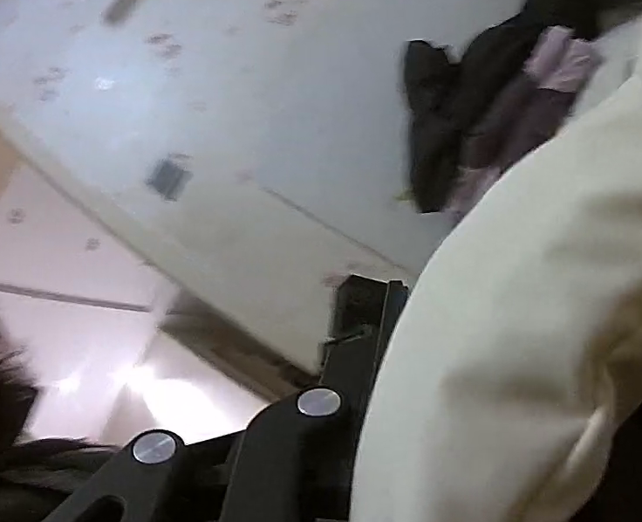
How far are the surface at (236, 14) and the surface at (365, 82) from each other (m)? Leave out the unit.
0.45

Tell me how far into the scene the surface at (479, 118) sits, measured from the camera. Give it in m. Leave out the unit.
0.95

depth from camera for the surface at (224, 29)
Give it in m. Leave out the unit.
1.45

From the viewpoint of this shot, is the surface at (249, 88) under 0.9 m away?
No.

